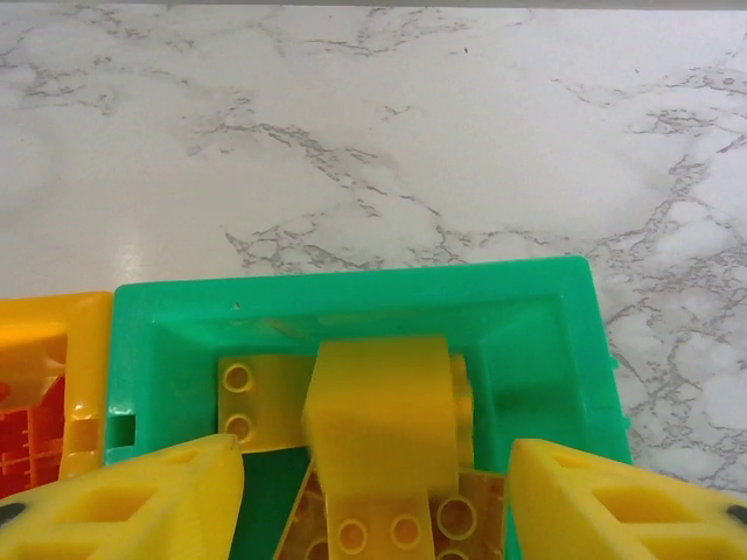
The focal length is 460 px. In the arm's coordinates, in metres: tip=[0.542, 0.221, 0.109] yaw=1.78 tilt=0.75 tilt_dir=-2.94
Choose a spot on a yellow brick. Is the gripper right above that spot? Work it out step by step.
Yellow brick: pixel (385, 408)
Going straight down, the gripper lands at: (375, 455)
Gap right in the picture ≈ 0.002 m
Gap up in the picture ≈ 0.012 m
Picture right, in the arm's axes = (cos(yaw), sin(yaw)) = (cos(1.78), sin(1.78)) = (-0.208, 0.978)
Picture up, in the arm's axes = (-sin(yaw), cos(yaw)) = (-0.978, -0.208)
Move = gap right × picture right + gap up × picture up = 0.002 × (-0.208, 0.978) + 0.012 × (-0.978, -0.208) = (-0.012, -0.001) m
Goal = tip + move = (0.542, 0.221) + (-0.012, -0.001) = (0.530, 0.220) m
Distance to move = √((-0.012)² + (-0.001)²) = 0.012 m
Lined up (within 0.02 m)? 0.012 < 0.02, so yes
